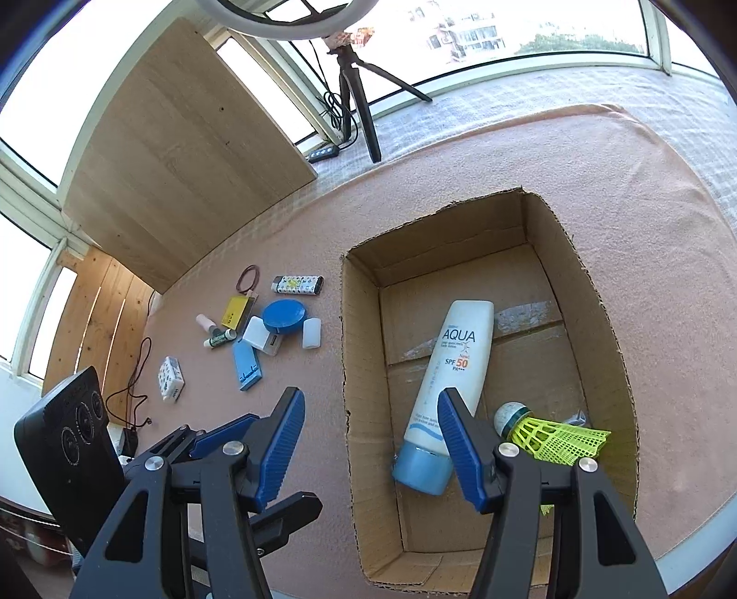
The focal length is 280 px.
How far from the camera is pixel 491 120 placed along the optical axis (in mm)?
308

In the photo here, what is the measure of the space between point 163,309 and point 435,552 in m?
0.75

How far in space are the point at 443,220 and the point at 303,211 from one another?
0.27 meters

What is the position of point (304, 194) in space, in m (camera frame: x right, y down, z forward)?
(-0.109, -0.210, 0.436)

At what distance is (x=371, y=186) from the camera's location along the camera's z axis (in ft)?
1.17

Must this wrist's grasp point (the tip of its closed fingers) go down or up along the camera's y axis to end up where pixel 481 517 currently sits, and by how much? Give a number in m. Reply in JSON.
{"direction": "down", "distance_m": 0.108}

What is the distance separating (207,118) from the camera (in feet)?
1.03

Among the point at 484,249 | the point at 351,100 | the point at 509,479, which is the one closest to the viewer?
the point at 509,479

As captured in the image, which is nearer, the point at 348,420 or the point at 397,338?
the point at 348,420

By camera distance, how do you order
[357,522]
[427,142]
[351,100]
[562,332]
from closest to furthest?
[357,522], [562,332], [427,142], [351,100]

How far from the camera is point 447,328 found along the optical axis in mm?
207

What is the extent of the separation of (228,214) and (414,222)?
0.43 m

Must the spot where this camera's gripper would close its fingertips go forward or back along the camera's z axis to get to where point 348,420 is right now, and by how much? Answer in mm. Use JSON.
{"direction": "forward", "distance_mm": 47}

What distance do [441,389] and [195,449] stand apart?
177 mm

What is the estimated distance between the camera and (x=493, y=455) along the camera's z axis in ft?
0.24

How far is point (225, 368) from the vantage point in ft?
1.18

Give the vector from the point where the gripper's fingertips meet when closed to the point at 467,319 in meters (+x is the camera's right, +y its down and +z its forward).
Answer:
(0.071, -0.037, 0.071)

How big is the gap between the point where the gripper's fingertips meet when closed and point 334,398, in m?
0.14

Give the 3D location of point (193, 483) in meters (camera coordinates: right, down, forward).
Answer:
(-0.051, 0.047, 0.061)

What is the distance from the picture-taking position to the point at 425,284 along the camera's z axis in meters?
0.26

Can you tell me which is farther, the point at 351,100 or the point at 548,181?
the point at 351,100

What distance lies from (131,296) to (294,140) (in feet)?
2.05

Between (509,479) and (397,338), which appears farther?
(397,338)

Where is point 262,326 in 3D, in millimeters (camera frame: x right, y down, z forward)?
(-125, 7, 317)

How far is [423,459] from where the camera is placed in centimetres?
16.9

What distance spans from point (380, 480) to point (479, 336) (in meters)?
0.12

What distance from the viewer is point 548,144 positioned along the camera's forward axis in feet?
0.82
